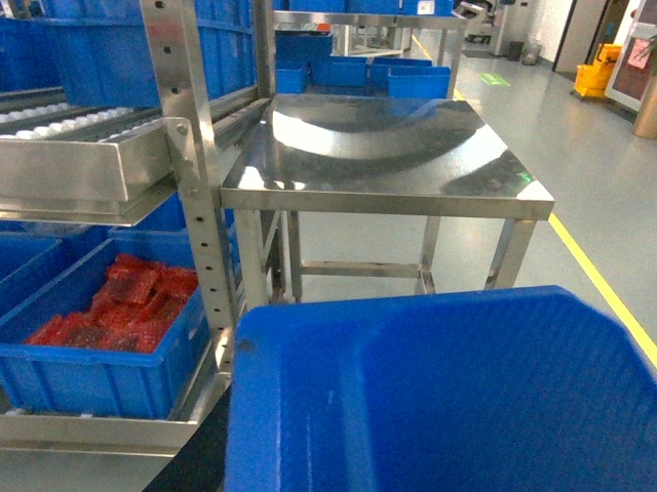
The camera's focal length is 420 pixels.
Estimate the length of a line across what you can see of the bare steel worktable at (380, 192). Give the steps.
Real size ≈ 54.1 cm
Edge pixels: (223, 205), (535, 180)
Apparent size = sqrt((535 - 223)^2 + (205 - 180)^2) = 313 px
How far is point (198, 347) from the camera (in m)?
0.926
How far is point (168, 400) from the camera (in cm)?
81.6
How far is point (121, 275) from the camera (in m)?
1.088
